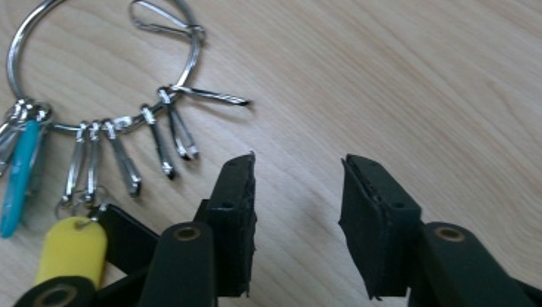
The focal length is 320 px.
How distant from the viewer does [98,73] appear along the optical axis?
152 mm

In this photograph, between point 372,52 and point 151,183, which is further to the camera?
point 372,52

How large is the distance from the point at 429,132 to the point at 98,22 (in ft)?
0.55

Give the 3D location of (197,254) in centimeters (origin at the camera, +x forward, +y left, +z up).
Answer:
(6.2, 1.4, -2.0)

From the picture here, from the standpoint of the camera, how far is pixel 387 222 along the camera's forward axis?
2.81 inches

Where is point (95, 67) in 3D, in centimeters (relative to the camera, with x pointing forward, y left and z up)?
(15.3, 8.3, 4.1)

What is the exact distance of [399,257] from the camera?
73 mm

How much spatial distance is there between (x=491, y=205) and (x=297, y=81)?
4.06 inches

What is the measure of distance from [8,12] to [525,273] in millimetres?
266

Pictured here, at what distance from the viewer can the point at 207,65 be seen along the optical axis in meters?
0.15

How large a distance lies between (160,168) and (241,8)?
91 millimetres

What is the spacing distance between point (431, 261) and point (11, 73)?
7.28 inches

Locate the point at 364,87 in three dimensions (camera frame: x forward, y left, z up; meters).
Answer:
(0.154, -0.045, 0.031)

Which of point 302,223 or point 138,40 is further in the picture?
point 138,40

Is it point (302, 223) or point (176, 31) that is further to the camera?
point (176, 31)

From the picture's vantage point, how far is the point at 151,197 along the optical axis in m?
0.14

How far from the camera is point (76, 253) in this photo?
114mm

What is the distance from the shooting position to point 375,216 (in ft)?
0.25

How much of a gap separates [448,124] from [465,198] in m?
0.04

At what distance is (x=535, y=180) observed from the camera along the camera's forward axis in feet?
0.47

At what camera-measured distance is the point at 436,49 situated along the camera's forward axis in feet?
0.53
